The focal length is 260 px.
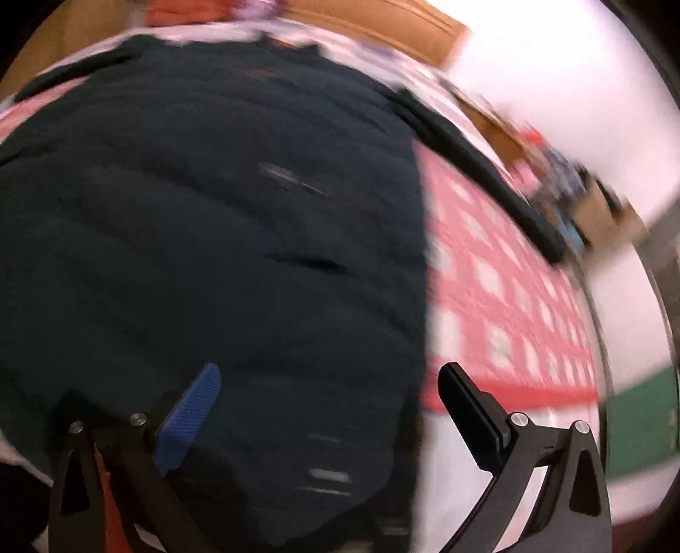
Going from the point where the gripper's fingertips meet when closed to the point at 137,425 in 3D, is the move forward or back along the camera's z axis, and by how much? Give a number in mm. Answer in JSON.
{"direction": "back", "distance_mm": 76}

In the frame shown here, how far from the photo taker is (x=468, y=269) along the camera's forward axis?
8.60 inches

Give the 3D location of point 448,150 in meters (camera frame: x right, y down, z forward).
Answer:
(0.183, -0.219, 0.349)

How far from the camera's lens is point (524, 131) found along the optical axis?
1.531 metres

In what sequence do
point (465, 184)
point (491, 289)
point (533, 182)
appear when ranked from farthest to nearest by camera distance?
point (533, 182) → point (465, 184) → point (491, 289)

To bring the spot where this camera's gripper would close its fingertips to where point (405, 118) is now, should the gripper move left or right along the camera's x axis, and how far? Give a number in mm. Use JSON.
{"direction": "right", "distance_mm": 111}

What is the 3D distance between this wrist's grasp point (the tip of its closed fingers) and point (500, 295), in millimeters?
196

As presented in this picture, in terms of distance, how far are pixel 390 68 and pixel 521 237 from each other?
923 millimetres

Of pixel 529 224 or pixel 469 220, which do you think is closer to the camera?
pixel 469 220

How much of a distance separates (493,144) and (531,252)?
186.7 cm

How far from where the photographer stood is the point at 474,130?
0.669m

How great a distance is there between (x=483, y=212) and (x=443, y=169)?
0.084 metres

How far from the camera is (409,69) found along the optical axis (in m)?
1.076

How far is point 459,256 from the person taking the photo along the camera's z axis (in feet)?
0.726

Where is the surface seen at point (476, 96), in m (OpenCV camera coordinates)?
(1.119, -1.500, 1.409)

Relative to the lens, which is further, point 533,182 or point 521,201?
point 533,182

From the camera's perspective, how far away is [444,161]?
0.346m

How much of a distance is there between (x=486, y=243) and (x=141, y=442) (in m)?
0.329

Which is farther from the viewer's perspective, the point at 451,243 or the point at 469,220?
the point at 469,220

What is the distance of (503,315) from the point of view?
214 millimetres

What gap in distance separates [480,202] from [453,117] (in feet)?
1.671

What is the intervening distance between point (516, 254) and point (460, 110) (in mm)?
966

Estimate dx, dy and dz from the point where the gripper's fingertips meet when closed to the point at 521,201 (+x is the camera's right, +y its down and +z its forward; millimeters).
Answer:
(359, -201, 257)

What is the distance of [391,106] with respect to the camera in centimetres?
33.6

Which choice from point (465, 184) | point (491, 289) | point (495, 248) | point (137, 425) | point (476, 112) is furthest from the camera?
point (476, 112)

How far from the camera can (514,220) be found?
371 mm

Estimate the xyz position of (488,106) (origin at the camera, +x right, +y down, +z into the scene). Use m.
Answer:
(1.216, -1.420, 1.418)
